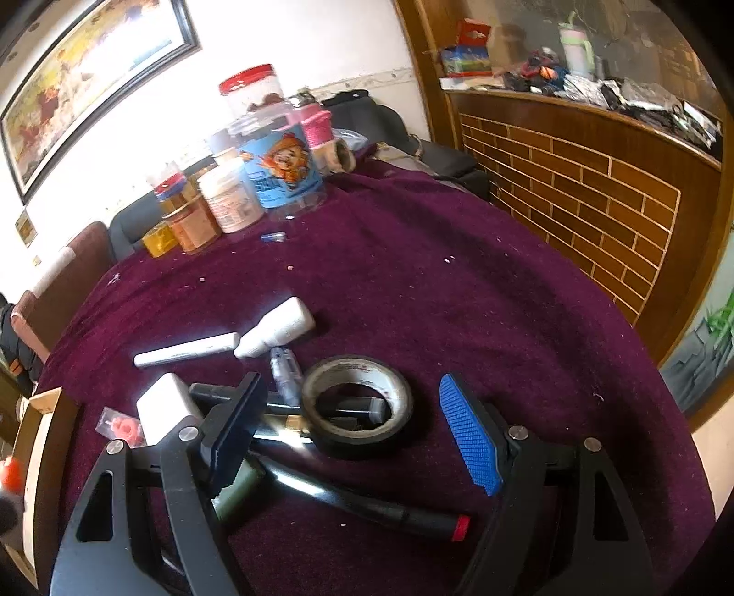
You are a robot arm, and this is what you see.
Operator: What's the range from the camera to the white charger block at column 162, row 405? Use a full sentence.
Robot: The distance between the lens and the white charger block at column 162, row 405 is 0.158 metres.
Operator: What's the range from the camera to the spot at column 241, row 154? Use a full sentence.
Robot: The distance between the lens and the spot at column 241, row 154 is 0.322 metres.
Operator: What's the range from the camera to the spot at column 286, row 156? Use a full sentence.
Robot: The distance between the lens and the spot at column 286, row 156 is 0.323 metres.
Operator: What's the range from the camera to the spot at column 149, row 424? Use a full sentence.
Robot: The distance between the lens and the spot at column 149, row 424 is 0.149 metres.
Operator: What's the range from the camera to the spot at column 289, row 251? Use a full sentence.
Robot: The distance between the lens and the spot at column 289, row 251 is 0.311 metres.
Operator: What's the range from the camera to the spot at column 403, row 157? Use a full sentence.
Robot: The distance between the lens and the spot at column 403, row 157 is 0.454 metres.
